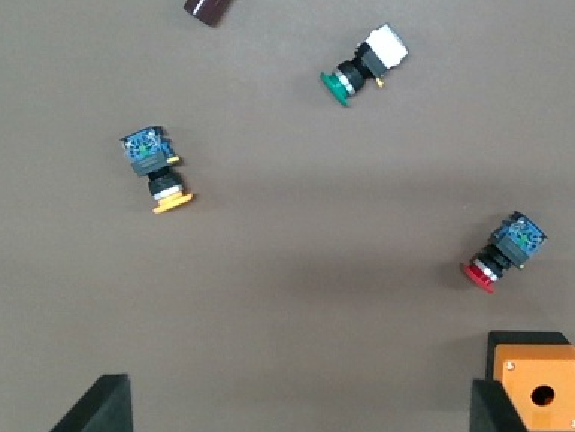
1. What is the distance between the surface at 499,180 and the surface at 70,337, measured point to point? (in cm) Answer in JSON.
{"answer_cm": 46.5}
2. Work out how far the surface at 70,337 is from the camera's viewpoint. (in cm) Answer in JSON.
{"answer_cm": 63.0}
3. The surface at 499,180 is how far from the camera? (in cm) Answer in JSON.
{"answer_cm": 54.0}
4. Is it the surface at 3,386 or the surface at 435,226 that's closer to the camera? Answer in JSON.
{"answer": "surface at 435,226"}
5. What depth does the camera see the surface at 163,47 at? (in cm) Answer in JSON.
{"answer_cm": 54.9}
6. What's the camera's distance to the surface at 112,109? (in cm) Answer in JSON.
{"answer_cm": 56.9}
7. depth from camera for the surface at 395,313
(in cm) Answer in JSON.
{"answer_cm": 58.3}
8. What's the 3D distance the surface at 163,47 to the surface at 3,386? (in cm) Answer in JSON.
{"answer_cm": 39.9}
